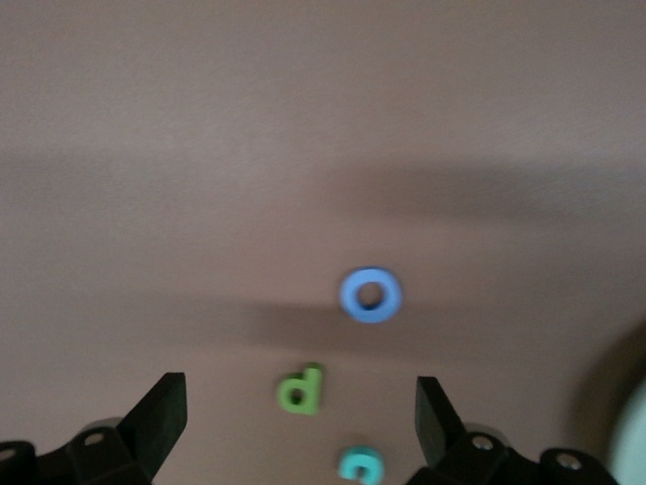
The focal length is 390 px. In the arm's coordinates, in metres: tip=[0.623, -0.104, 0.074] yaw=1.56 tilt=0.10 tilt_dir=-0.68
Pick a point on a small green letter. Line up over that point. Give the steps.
Small green letter: pixel (299, 391)
Where the gripper would land: (317, 325)
Error right in the image ≈ -0.013 m
Error up in the image ≈ -0.046 m
Image right, in the arm's axes = (cos(yaw), sin(yaw)) = (cos(1.56), sin(1.56)) = (0.011, 1.000)
Image up, in the arm's axes = (-sin(yaw), cos(yaw)) = (-1.000, 0.011)
Move = error right × image right + error up × image up = -0.013 × (0.011, 1.000) + (-0.046) × (-1.000, 0.011) = (0.046, -0.014) m
Goal = tip + move = (0.623, -0.104) + (0.046, -0.014) = (0.669, -0.118) m
Length of the move = √(0.046² + (-0.014)²) = 0.048 m
Lined up to begin with (within 0.02 m)? 0.048 ≥ 0.02, so no
